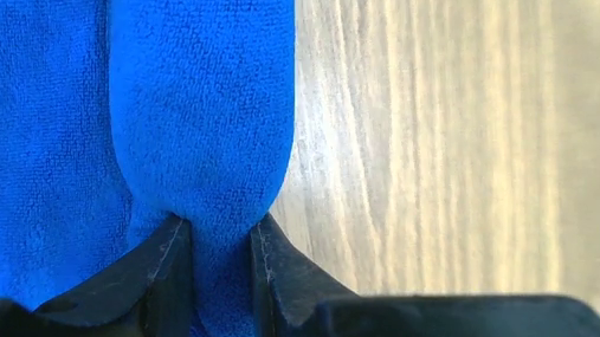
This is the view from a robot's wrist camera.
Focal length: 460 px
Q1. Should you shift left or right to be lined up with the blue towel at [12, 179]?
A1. left

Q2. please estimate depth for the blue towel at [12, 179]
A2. approx. 5.7 in

